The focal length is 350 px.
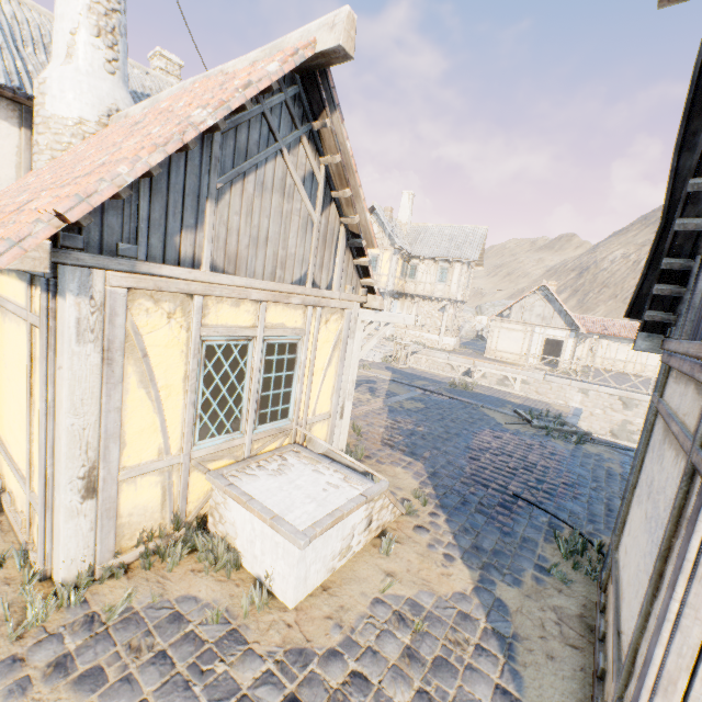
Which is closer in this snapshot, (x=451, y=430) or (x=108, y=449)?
(x=108, y=449)

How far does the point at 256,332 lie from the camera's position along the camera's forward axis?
4402 mm

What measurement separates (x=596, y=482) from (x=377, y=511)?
563 cm

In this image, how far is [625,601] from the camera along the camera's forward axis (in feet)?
9.75

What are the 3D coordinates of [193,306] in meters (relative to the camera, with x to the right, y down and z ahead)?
(-1.66, -0.47, 3.71)

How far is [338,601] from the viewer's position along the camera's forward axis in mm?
3611

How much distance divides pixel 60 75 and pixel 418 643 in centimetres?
1028

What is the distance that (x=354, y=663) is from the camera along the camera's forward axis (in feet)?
9.94

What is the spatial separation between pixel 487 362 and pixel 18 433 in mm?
23614

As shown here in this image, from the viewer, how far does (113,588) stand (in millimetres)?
3391

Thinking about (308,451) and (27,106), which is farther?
(27,106)

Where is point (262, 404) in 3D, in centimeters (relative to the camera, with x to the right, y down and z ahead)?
(-120, 73, 479)

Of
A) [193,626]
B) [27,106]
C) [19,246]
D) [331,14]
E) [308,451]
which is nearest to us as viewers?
[19,246]

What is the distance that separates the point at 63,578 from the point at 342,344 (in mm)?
4275

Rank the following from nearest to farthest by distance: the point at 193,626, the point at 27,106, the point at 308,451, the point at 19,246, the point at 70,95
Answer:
the point at 19,246
the point at 193,626
the point at 308,451
the point at 70,95
the point at 27,106

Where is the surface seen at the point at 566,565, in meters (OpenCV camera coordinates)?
(2.87, 2.85, 4.67)

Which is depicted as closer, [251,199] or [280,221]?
[251,199]

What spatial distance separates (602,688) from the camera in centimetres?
299

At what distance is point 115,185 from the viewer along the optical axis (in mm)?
2580

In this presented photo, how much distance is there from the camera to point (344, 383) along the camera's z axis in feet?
20.5

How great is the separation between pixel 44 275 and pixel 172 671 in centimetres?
334

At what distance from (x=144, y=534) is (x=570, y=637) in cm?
459

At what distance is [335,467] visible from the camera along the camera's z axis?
483cm
